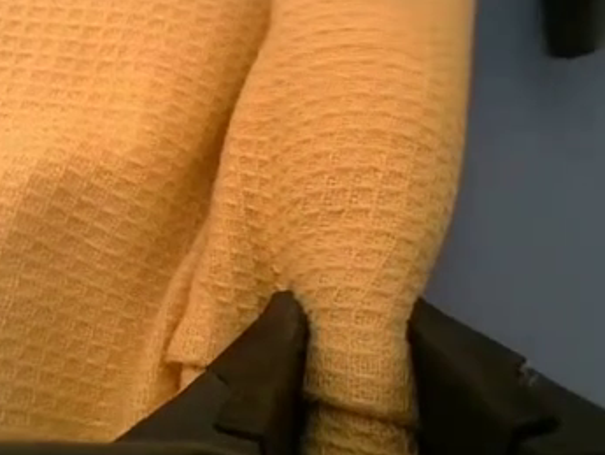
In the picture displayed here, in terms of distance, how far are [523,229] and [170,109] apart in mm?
86

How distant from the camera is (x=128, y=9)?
0.13 meters

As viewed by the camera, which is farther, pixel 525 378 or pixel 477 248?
pixel 477 248

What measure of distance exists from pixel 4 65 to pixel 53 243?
0.143ft

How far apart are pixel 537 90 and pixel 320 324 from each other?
0.10m

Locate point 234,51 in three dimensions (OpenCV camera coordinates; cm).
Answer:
(-1.6, -4.0, 13.1)

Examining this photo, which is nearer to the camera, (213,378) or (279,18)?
(213,378)

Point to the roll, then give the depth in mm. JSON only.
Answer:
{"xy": [351, 322], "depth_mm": 93}

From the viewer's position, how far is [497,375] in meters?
0.07

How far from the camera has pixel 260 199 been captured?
0.11m

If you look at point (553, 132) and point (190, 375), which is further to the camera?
point (553, 132)

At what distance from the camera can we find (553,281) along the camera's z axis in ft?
0.43

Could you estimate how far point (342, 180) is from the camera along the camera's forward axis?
10.0 cm

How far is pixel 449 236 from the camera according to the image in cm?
13.3

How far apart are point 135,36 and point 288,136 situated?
47mm

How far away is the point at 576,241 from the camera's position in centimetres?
13.7

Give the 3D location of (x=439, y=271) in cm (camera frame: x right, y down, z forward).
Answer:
(3.1, 1.0, 12.9)

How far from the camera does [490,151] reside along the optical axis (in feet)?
0.47
